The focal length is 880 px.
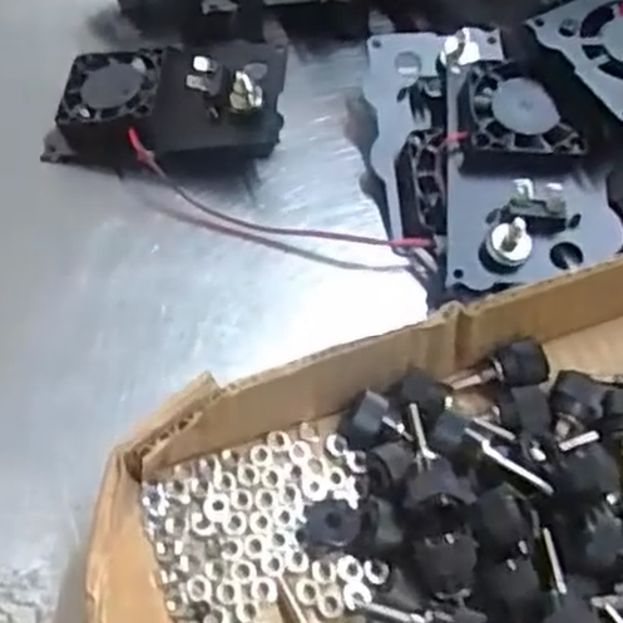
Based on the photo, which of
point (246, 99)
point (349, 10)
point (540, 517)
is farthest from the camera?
point (349, 10)

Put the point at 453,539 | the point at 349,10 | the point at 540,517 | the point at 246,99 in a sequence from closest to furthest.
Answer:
the point at 453,539 → the point at 540,517 → the point at 246,99 → the point at 349,10

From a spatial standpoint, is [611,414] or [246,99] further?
[246,99]

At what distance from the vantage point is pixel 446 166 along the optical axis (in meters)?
0.315

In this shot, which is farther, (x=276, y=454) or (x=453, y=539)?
(x=276, y=454)

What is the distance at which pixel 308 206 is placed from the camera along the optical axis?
0.327m

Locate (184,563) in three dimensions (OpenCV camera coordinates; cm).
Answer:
(-3.6, 7.0, 25.4)

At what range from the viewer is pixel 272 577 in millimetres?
255

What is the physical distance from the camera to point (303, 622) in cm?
25.1

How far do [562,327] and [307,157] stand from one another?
115 millimetres

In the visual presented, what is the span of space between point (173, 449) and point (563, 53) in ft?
0.598

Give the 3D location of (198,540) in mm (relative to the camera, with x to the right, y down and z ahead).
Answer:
(-33, 65, 258)

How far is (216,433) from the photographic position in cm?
26.5

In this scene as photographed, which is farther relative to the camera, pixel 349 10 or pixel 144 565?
pixel 349 10

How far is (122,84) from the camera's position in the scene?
0.325m

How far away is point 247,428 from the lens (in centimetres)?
27.0

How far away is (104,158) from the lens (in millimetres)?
325

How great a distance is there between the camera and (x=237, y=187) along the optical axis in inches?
12.93

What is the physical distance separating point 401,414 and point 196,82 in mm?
144

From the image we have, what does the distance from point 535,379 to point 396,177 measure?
0.094 metres

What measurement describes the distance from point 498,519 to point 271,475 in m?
0.066

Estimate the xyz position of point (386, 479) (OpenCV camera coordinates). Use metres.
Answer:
(0.021, 0.047, 0.259)

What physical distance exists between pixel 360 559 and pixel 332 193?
5.27 inches
